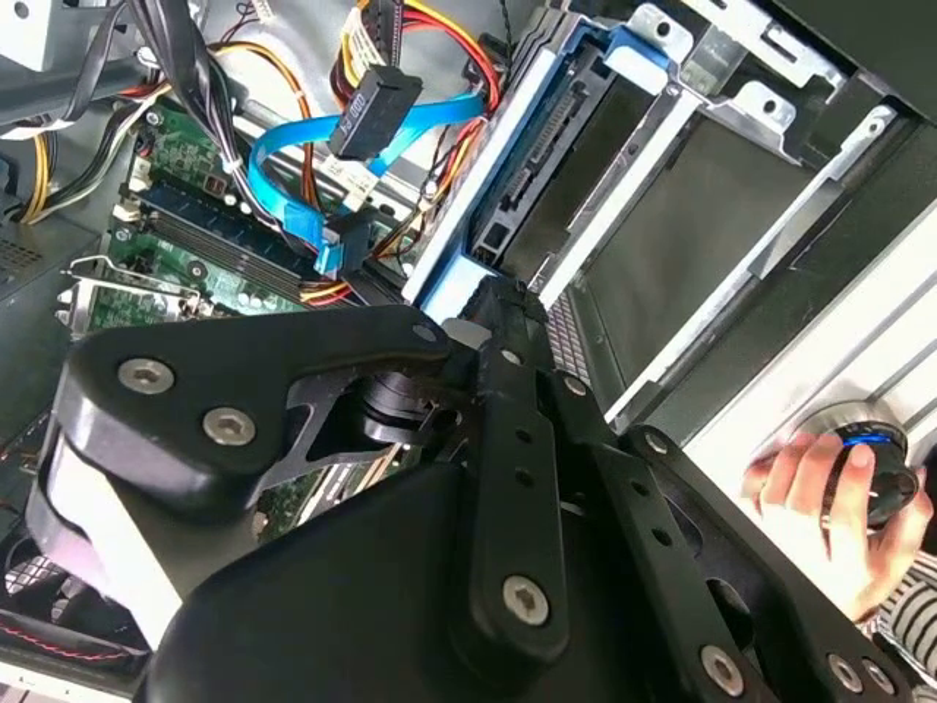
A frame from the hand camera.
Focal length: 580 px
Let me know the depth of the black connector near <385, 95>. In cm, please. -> 13.2
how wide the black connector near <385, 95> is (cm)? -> 1.4
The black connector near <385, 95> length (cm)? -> 2.4
